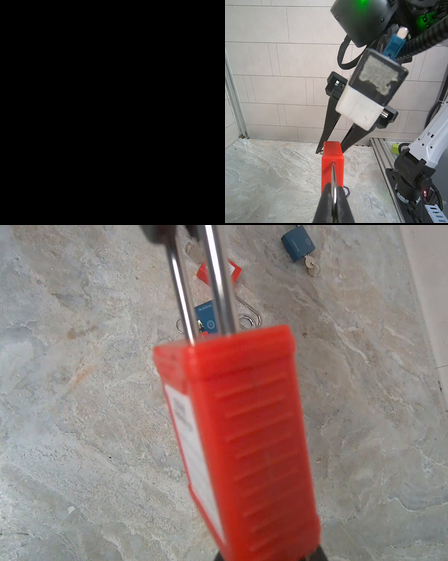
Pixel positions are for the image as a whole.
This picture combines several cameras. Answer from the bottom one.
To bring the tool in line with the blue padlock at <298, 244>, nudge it right.
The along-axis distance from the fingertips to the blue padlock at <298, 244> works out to 0.413 m.
